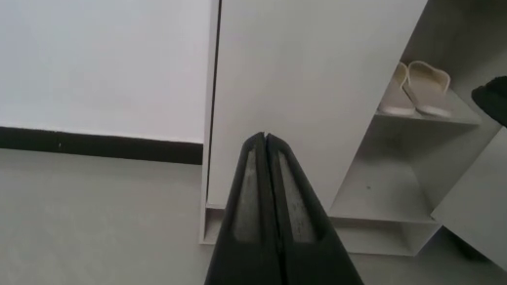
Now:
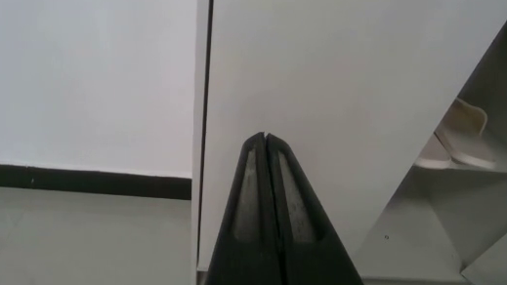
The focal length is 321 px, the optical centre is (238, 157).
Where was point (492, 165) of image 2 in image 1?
[449, 113]
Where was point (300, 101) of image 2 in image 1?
[290, 46]
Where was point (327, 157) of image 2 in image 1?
[312, 95]
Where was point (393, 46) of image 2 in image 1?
[356, 3]
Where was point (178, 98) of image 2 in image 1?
[190, 67]
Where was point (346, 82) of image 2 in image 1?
[324, 31]
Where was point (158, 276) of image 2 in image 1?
[172, 223]
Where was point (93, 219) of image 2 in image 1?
[113, 178]
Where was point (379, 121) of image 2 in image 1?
[350, 64]
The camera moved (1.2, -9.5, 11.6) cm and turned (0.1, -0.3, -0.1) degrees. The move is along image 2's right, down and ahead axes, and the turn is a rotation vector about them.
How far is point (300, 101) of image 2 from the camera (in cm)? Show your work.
Same point in image 1: (290, 46)
Lens distortion: small
Without the rotation = (290, 46) rotated by (-0.1, 0.3, 0.1) degrees = (292, 47)
Disparity in y = 47 - 101 = -54 px
Pixels from centre = 47 - 157 = -110 px
Depth = (focal length × move down - pixels from centre × move ahead) / disparity = (321 × (-9.5) - (-110) × 11.6) / (-54) = (-3049.5 - (-1276)) / (-54) = -1773.5 / (-54) = 32.8 cm
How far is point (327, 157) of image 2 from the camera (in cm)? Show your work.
Same point in image 1: (312, 95)
Lens distortion: small
Without the rotation = (312, 95) rotated by (-0.1, 0.3, 0.1) degrees = (314, 96)
Disparity in y = 96 - 157 = -61 px
Pixels from centre = 96 - 157 = -61 px
Depth = (focal length × move down - pixels from centre × move ahead) / disparity = (321 × (-9.5) - (-61) × 11.6) / (-61) = (-3049.5 - (-707.6)) / (-61) = -2341.9 / (-61) = 38.4 cm
